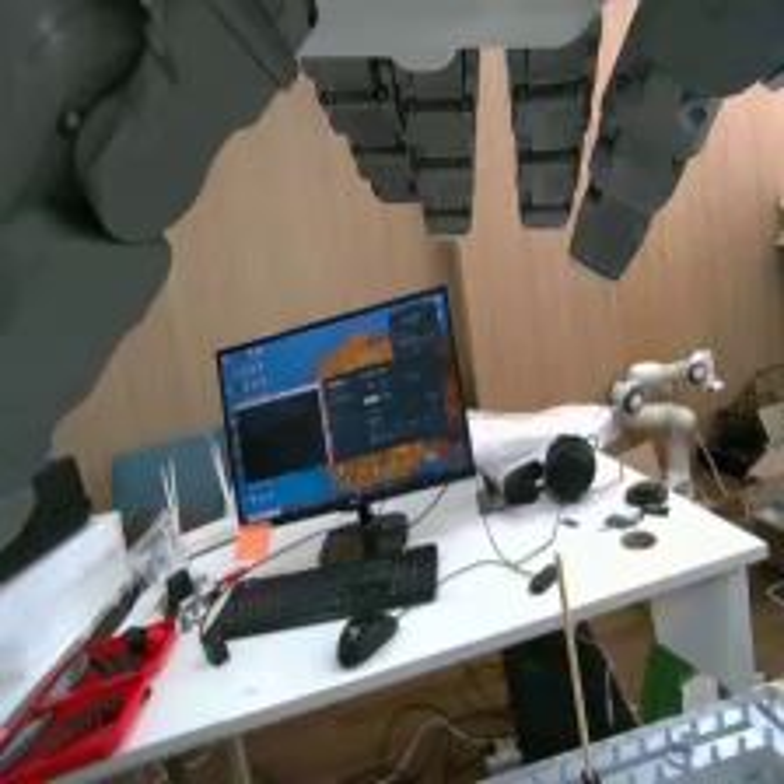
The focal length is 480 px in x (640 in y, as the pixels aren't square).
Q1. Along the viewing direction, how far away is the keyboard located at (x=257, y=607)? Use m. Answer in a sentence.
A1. The distance between the lens and the keyboard located at (x=257, y=607) is 0.938 m.

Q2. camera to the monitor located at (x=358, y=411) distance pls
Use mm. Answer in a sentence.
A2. Looking through the camera, the monitor located at (x=358, y=411) is about 1079 mm away.

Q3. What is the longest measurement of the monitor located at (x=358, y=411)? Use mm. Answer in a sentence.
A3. Measured along its longest side, the monitor located at (x=358, y=411) is about 532 mm.

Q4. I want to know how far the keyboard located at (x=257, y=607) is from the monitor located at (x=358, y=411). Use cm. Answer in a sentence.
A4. The 3D distance between the keyboard located at (x=257, y=607) and the monitor located at (x=358, y=411) comes to 37.0 cm.

